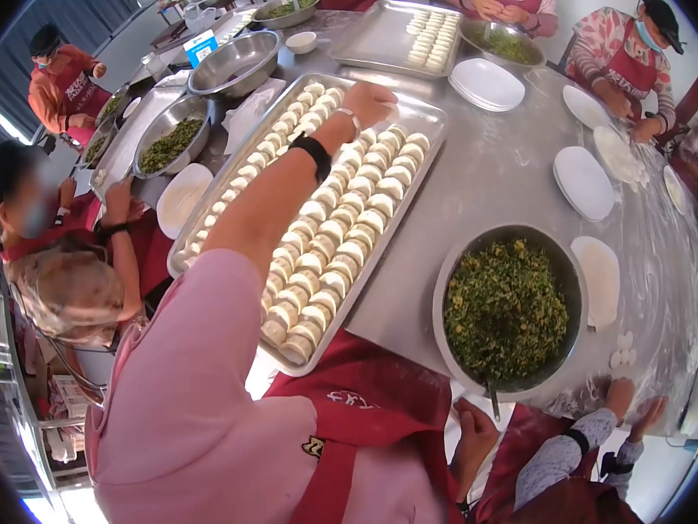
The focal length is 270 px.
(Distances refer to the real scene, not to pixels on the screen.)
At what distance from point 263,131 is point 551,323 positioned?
0.707 m

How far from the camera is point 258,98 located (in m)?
0.568

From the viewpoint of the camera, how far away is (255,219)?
23.0 cm

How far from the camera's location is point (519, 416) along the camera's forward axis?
475 millimetres

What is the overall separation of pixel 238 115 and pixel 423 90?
49.0 centimetres

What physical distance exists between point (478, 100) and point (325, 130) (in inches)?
17.68

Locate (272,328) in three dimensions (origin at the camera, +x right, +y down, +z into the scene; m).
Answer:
(-0.132, 0.115, 0.443)

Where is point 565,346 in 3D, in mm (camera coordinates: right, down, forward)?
(370, 150, 330)

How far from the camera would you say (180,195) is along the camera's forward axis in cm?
54.9

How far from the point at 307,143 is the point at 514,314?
386 millimetres

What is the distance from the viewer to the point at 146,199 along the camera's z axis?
0.639m

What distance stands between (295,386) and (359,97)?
483mm

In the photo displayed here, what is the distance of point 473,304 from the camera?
0.385 m

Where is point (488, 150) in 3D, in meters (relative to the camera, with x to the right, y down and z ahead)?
(0.310, -0.243, 0.497)

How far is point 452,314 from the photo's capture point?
0.372m

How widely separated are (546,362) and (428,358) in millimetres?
216

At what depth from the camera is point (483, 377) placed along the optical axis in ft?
1.184

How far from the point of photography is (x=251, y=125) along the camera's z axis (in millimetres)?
580
